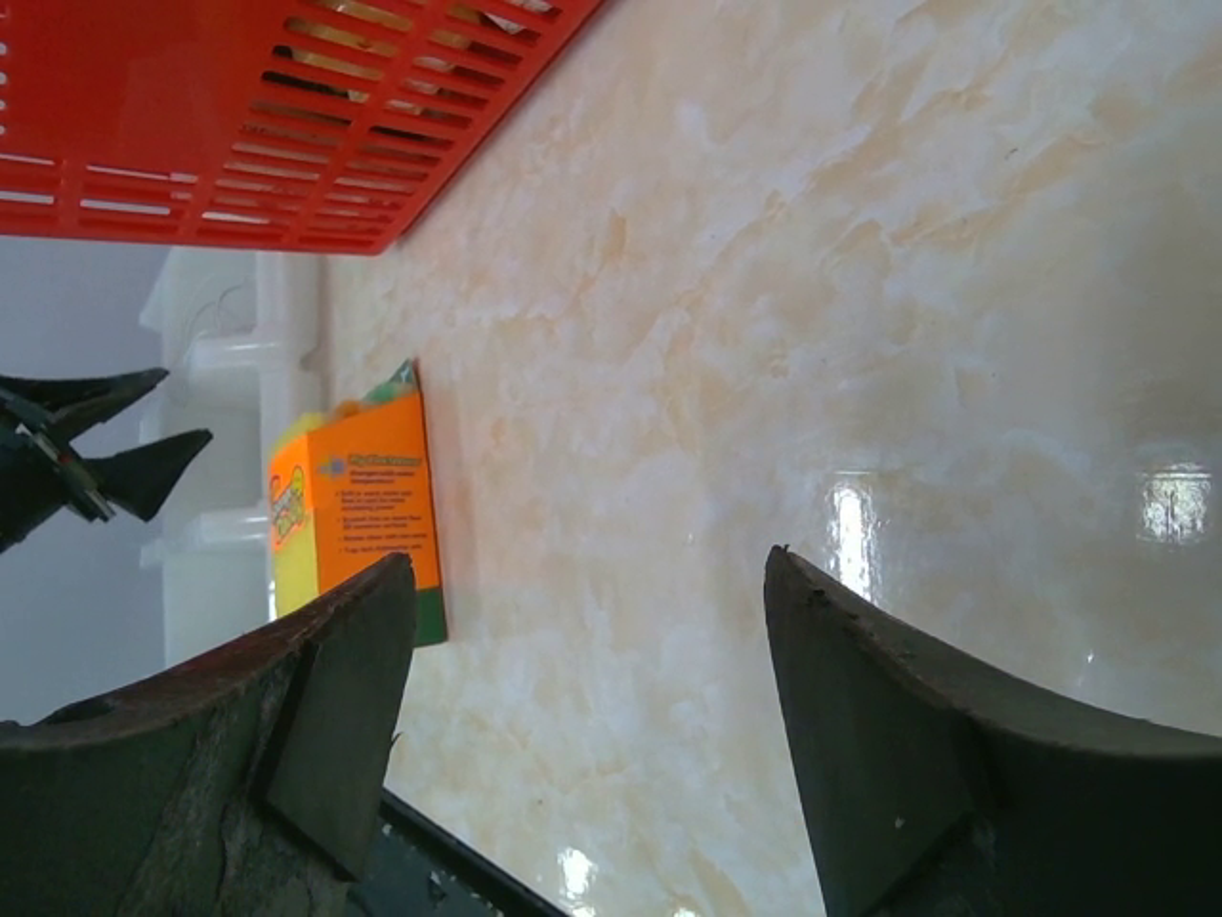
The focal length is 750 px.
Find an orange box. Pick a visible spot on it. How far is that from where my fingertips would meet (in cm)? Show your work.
Where the fingertips would meet: at (592, 566), depth ≈ 14.9 cm
Orange box: at (350, 495), depth ≈ 37.8 cm
Ahead = object depth - fingertip depth = 37.8 - 14.9 = 22.9 cm
Right of the fingertips ≈ -12.8 cm
Down from the fingertips ≈ -0.4 cm
Straight-line distance = √(ahead² + right² + down²) = √(22.9² + (-12.8)² + (-0.4)²) = 26.2 cm
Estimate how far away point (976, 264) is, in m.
0.185
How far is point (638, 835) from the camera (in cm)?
27.9
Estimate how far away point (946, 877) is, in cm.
7.3
